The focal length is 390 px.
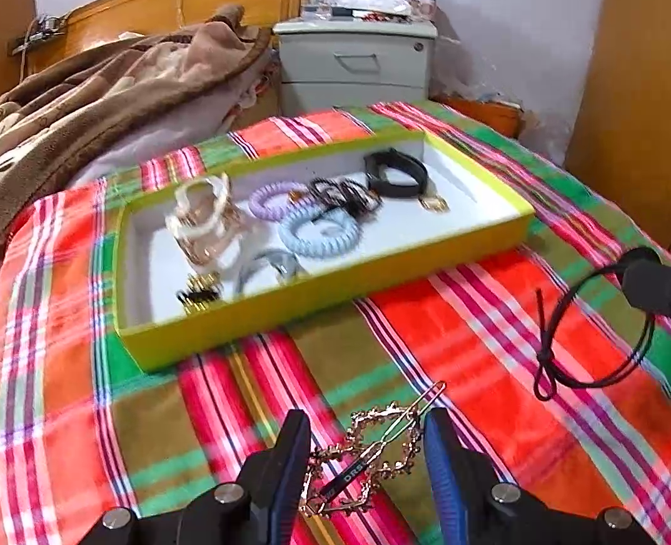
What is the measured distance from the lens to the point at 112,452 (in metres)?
0.15

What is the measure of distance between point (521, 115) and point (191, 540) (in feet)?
4.70

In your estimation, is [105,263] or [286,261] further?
[105,263]

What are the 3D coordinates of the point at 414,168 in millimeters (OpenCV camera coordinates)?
(69, -94, 329)

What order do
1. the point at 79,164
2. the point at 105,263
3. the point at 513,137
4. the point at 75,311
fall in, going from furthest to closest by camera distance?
the point at 513,137, the point at 79,164, the point at 105,263, the point at 75,311

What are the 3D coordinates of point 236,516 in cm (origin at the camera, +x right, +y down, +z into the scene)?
(-2.2, 5.1, 6.8)

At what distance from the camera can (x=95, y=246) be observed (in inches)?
11.16

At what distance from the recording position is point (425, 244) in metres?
0.22

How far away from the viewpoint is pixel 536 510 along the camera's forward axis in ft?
0.20

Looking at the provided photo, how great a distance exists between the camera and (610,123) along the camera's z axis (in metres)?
0.93

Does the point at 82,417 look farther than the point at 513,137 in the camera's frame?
No

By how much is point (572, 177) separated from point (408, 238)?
24.2 cm

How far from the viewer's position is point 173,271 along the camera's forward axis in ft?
0.83

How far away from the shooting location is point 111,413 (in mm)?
171

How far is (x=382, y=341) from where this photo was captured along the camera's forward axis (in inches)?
8.12

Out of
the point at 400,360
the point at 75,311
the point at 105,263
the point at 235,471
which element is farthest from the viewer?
the point at 105,263

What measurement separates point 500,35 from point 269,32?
2.646 ft

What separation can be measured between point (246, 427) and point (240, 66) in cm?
78.9

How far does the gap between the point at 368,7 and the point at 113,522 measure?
118.8cm

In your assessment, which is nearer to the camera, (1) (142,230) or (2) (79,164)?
(1) (142,230)

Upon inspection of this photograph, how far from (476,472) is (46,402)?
0.23m

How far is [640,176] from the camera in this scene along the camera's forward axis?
2.546ft

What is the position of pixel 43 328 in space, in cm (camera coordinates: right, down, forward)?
(-21.3, 3.2, 21.7)
